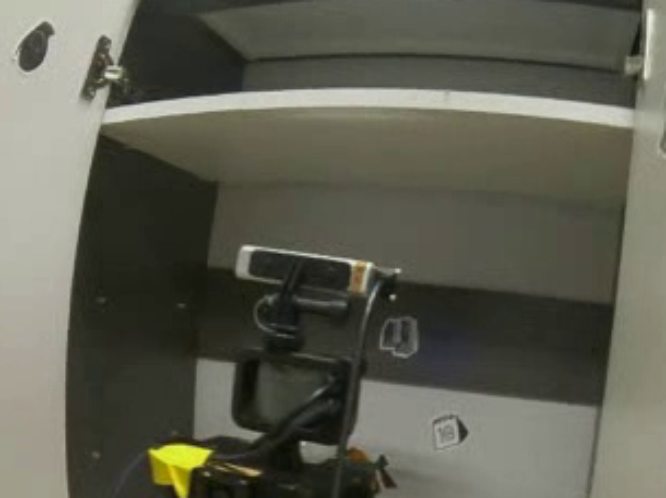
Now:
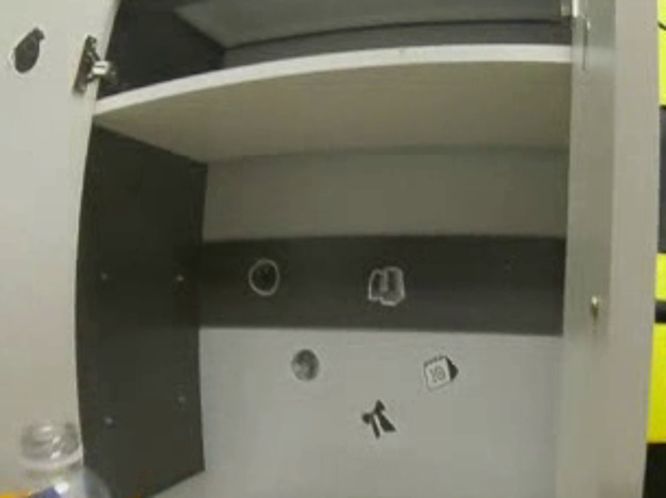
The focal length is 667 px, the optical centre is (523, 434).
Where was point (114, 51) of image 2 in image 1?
[128, 55]
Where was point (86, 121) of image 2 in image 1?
[92, 130]
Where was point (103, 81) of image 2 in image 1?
[114, 88]
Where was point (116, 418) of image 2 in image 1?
[103, 452]
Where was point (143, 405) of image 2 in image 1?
[132, 439]
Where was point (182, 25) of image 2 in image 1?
[204, 32]
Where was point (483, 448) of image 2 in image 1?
out of view
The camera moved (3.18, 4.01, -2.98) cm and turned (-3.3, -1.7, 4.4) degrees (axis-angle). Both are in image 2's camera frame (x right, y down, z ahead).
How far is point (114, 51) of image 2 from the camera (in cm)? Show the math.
Same point in image 1: (128, 55)
Lens distortion: too large to triangulate
Estimated depth ≈ 42.7 cm
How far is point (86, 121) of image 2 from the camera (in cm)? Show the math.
Same point in image 1: (92, 130)
Lens distortion: too large to triangulate
Estimated depth ≈ 43.3 cm
